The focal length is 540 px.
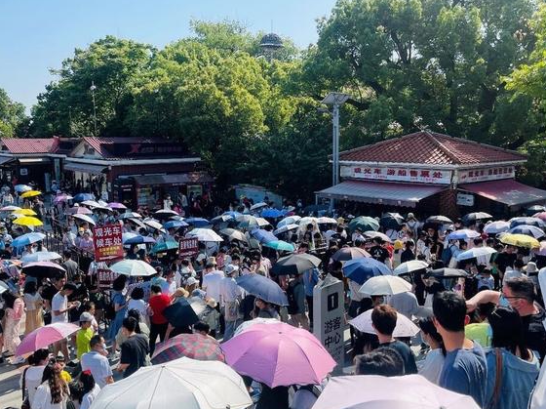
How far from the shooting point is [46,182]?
36.7 m

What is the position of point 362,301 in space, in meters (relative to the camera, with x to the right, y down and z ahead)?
(1.42, 1.54, 8.61)

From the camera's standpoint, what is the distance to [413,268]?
382 inches

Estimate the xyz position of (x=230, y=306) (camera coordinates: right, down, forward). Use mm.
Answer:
(-741, 1772, 9458)

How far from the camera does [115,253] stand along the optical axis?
39.2ft

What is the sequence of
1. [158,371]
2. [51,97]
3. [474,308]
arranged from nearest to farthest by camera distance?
1. [158,371]
2. [474,308]
3. [51,97]

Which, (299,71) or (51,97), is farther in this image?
(51,97)

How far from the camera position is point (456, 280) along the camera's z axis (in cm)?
970

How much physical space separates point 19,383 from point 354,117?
62.9 feet

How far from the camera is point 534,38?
76.5ft

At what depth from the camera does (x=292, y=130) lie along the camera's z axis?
2626 centimetres

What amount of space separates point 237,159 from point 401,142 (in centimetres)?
925

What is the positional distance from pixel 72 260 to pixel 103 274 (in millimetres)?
2217

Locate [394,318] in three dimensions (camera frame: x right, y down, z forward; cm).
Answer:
(112, 105, 499)

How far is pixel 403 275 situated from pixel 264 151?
1554 cm

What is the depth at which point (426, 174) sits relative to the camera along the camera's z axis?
64.4 feet

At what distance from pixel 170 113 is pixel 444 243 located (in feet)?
70.8

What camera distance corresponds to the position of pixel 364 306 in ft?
28.0

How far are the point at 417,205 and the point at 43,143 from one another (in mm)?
28693

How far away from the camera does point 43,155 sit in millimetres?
36755

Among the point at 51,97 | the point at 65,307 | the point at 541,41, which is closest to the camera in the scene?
the point at 65,307

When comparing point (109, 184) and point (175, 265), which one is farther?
point (109, 184)

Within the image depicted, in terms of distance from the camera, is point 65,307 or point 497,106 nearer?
point 65,307
